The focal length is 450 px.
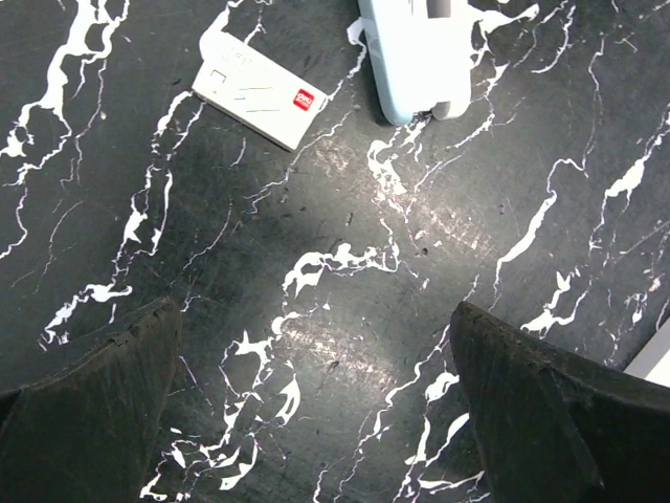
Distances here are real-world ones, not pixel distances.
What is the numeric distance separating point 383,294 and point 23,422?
19.9cm

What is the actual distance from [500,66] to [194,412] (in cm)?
25.1

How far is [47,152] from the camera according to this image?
21.5 cm

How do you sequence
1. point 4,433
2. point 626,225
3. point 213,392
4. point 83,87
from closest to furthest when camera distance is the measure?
point 4,433 < point 83,87 < point 213,392 < point 626,225

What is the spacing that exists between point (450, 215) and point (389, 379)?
0.100 m

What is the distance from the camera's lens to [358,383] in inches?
10.23

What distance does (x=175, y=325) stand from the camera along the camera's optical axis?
0.472 ft

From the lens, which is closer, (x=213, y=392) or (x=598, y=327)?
(x=213, y=392)

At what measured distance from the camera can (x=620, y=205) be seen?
0.267 metres

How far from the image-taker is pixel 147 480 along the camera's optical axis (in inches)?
9.84

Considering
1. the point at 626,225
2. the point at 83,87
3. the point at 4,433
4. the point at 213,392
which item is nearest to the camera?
the point at 4,433

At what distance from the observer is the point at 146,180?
22.4cm

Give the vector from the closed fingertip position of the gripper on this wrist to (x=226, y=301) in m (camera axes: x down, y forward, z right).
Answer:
(0.007, 0.091, -0.051)

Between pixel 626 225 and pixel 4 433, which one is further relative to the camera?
pixel 626 225

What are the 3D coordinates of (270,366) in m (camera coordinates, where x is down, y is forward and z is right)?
(0.064, 0.250, -0.036)

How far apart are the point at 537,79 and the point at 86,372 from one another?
253mm

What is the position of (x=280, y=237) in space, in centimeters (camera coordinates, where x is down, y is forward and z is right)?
(-0.7, 23.9, -2.9)

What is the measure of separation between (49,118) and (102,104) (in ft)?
0.085

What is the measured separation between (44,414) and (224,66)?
0.173 meters

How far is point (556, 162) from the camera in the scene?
0.257m

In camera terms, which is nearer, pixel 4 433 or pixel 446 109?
pixel 4 433

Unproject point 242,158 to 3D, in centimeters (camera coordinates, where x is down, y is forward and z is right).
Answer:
(-4.7, 23.0, -4.7)

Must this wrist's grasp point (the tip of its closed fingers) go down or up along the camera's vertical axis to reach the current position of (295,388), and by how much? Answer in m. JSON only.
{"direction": "down", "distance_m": 0.058}

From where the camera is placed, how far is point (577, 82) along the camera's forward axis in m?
0.251

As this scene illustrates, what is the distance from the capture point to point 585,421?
0.246 feet

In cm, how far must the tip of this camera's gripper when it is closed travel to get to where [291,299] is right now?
9.8

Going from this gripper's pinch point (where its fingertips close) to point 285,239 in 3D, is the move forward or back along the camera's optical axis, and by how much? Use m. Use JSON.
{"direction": "forward", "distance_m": 0.091}
